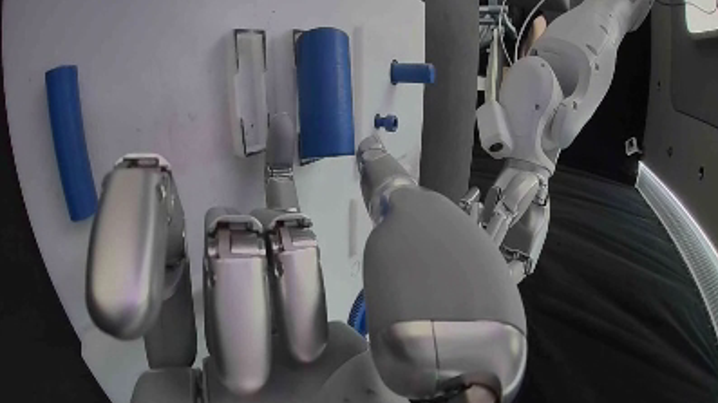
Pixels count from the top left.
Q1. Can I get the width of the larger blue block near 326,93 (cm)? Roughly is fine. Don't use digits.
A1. Three centimetres

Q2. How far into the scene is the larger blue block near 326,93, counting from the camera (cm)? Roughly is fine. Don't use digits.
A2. Thirteen centimetres

